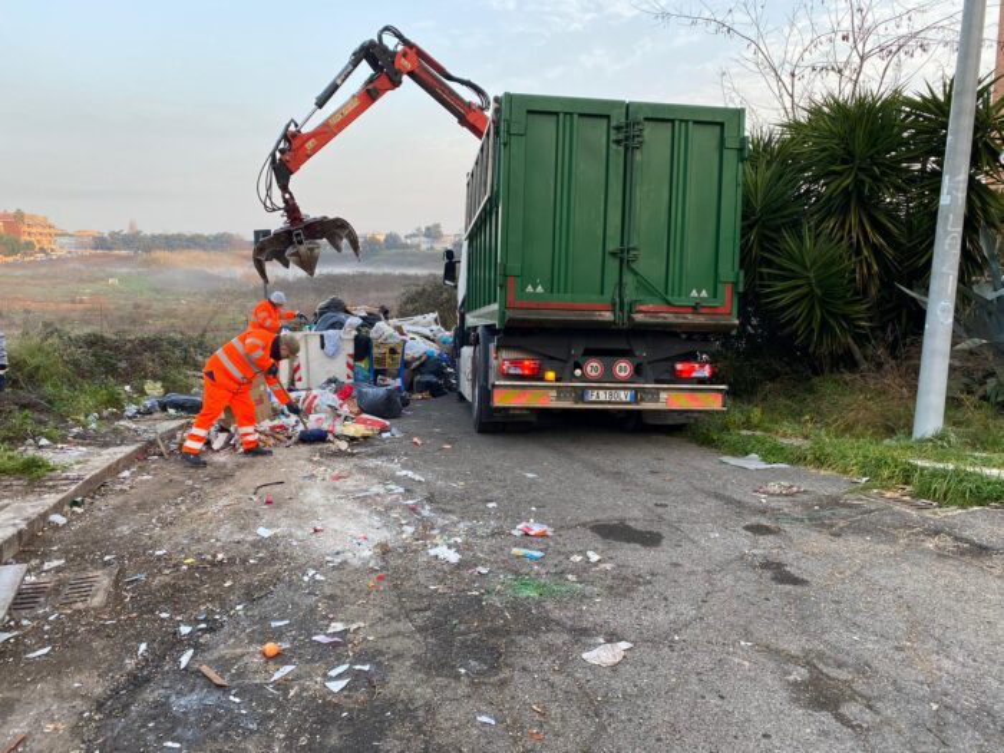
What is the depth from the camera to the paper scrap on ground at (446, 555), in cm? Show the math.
Opposite edges: (429, 548), (459, 561)
Real size across the view: about 17.6 cm
Size in the image = sqrt((459 - 429)^2 + (561 - 548)^2) = 33 px
Focal length: about 720 px
Distance = focal length * real size / size in the image = 720 * 17.6 / 33 = 384.0 cm
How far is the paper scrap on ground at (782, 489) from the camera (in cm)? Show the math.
Opposite edges: (755, 489), (804, 491)
Real size across the view: about 36.7 cm
Size in the image = sqrt((804 - 755)^2 + (491 - 489)^2) = 49 px
Distance = focal length * real size / size in the image = 720 * 36.7 / 49 = 539.3 cm
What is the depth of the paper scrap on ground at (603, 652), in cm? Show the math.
Opposite edges: (581, 654), (631, 648)
Real size across the view: about 19.7 cm
Size in the image = sqrt((631 - 581)^2 + (654 - 648)^2) = 50 px
Distance = focal length * real size / size in the image = 720 * 19.7 / 50 = 283.7 cm
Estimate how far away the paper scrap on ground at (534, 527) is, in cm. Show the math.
Opposite edges: (512, 530), (552, 533)
Real size across the view: about 24.4 cm
Size in the image = sqrt((552 - 512)^2 + (533 - 530)^2) = 40 px
Distance = focal length * real size / size in the image = 720 * 24.4 / 40 = 439.2 cm
